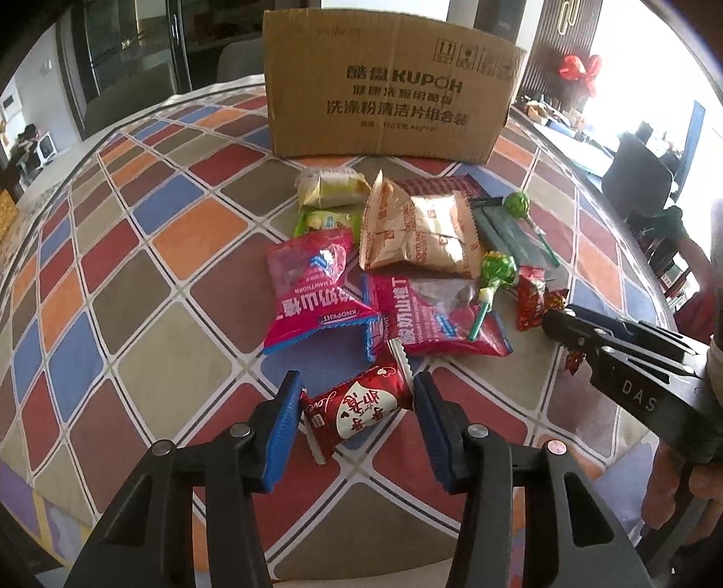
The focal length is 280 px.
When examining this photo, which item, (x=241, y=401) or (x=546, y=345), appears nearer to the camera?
(x=241, y=401)

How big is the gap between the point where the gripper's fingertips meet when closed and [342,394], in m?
0.026

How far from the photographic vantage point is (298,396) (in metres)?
0.106

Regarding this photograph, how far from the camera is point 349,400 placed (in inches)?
4.05

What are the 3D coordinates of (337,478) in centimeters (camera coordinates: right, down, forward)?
(-1.0, 7.9, 11.2)

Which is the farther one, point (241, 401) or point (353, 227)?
point (353, 227)

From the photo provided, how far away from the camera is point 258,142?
0.259 meters

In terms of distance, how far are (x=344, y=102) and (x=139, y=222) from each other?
0.212 meters

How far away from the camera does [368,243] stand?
162mm

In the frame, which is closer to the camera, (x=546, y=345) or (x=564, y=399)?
(x=564, y=399)

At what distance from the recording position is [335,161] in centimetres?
23.7

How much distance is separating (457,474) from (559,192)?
359 millimetres

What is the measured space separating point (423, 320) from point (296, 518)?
11.6 cm

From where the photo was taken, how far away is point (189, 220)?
19.1cm

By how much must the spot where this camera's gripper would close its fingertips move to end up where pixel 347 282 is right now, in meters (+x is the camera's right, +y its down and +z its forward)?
(-0.006, -0.050, 0.038)

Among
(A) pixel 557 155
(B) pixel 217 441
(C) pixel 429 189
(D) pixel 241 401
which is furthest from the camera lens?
(A) pixel 557 155

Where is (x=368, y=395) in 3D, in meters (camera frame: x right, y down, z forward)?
(0.004, 0.034, 0.104)

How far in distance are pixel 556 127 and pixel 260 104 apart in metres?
2.407

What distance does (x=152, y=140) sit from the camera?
28.8 centimetres

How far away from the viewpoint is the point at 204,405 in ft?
0.408

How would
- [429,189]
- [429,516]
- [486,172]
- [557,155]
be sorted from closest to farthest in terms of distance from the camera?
1. [429,516]
2. [429,189]
3. [486,172]
4. [557,155]

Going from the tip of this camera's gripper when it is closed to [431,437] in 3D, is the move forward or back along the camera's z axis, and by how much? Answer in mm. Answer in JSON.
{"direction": "back", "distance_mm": 46}

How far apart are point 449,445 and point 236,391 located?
4.26 inches

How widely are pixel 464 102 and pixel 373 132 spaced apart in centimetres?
9.2

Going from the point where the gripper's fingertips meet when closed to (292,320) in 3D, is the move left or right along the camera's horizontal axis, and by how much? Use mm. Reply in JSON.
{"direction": "left", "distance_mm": 31}

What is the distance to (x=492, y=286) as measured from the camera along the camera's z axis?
0.152 m

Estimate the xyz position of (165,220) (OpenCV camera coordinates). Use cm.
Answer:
(-16.8, -7.6, 19.1)
